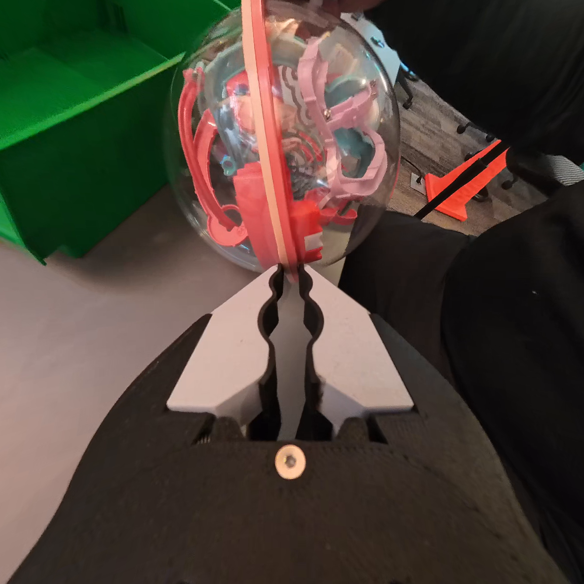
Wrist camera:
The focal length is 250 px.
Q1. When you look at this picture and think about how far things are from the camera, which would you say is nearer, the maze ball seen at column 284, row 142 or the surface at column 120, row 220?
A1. maze ball seen at column 284, row 142

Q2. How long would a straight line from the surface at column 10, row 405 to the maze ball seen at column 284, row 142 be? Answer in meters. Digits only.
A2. 0.22

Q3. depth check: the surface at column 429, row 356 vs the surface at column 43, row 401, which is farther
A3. surface at column 429, row 356

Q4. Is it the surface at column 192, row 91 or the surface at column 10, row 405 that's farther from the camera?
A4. surface at column 10, row 405

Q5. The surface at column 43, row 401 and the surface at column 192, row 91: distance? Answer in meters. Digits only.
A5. 0.20

